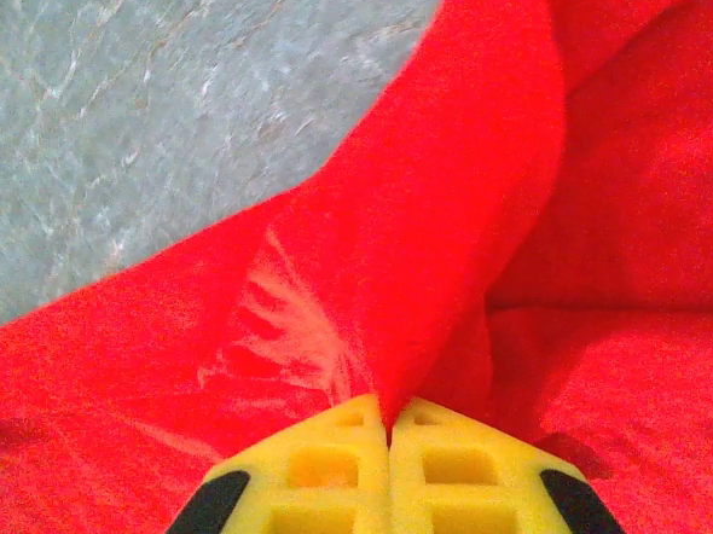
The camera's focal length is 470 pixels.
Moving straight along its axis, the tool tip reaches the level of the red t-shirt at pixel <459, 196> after 7 centimetres.
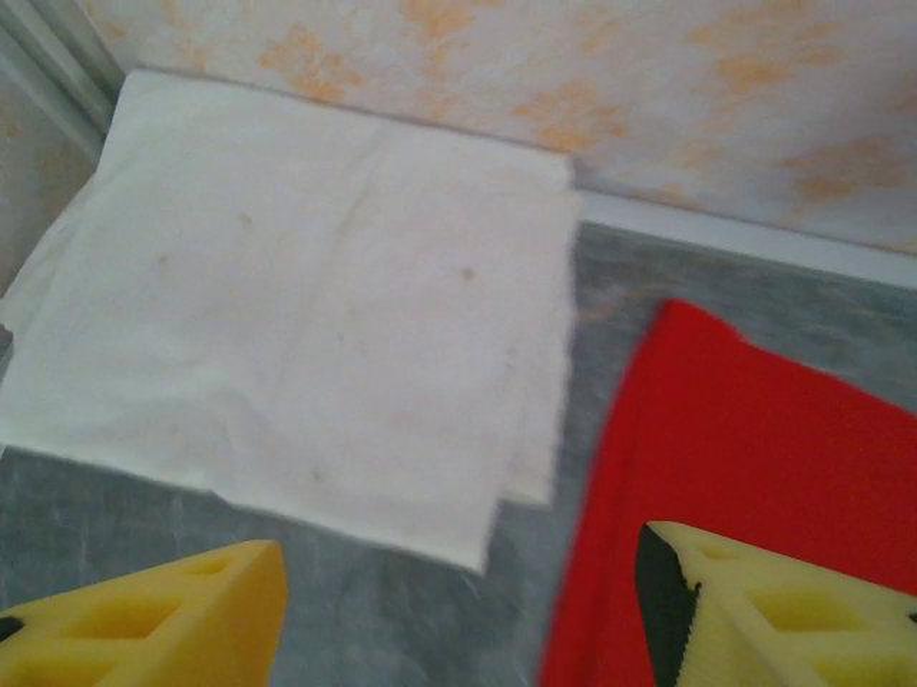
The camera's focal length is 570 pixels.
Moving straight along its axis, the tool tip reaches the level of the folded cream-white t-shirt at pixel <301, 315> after 19 centimetres.
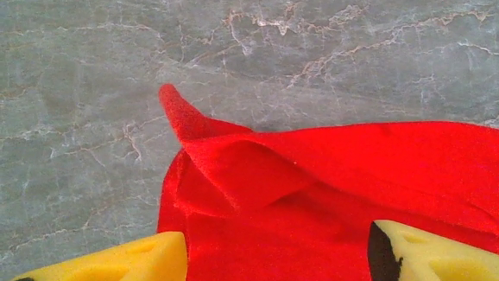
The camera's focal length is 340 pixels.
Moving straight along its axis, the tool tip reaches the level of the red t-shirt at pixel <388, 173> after 9 centimetres.
